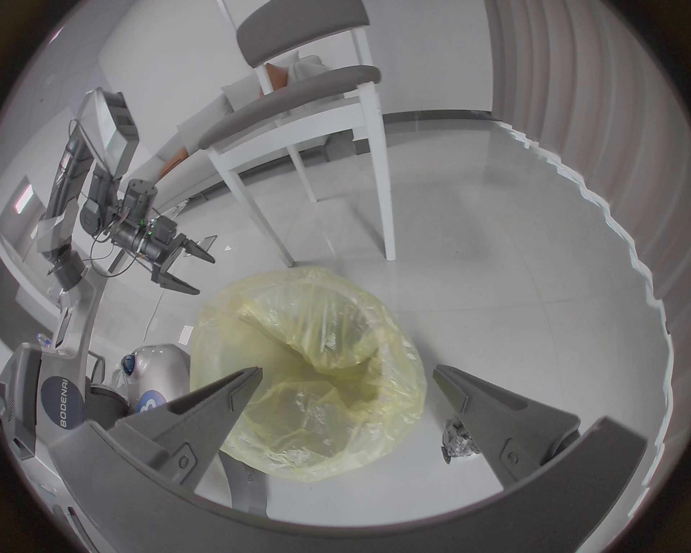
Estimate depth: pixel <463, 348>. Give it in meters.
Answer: 0.363 meters
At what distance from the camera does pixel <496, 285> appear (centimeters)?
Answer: 43.8 centimeters
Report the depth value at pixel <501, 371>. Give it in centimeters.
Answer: 30.2 centimeters
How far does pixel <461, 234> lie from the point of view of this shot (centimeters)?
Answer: 60.4 centimeters
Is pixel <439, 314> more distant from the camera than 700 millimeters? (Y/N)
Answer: N
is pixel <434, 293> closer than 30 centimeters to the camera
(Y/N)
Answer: N
